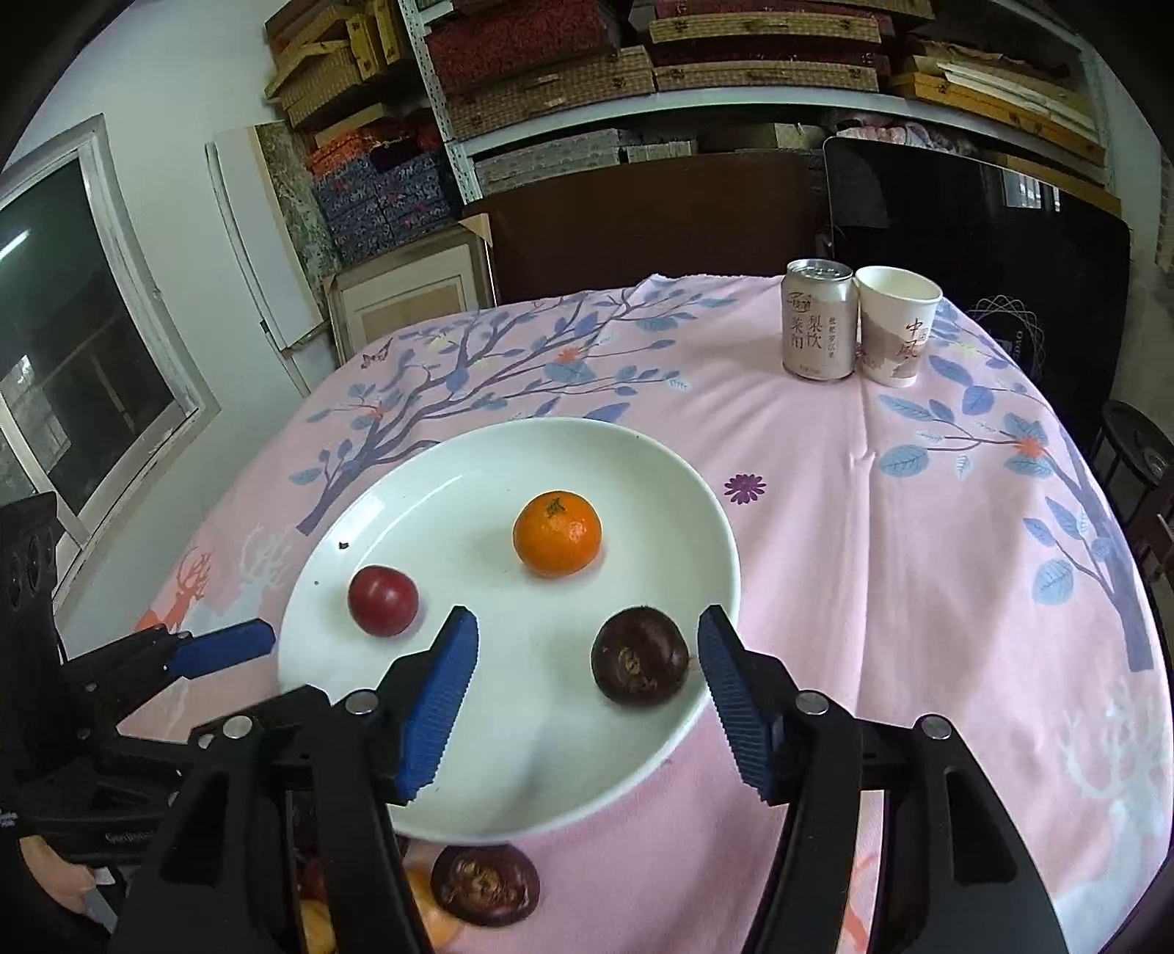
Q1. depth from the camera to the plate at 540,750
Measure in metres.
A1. I'd say 0.177 m.

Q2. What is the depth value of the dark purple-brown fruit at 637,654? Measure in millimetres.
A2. That's 178 mm.

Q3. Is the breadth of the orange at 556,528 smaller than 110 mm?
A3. yes

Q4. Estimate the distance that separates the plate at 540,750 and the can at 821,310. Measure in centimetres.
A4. It comes to 33.7 cm.

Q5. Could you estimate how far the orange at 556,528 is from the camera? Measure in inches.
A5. 8.7 in, roughly.

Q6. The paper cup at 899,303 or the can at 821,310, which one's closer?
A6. The paper cup is nearer.

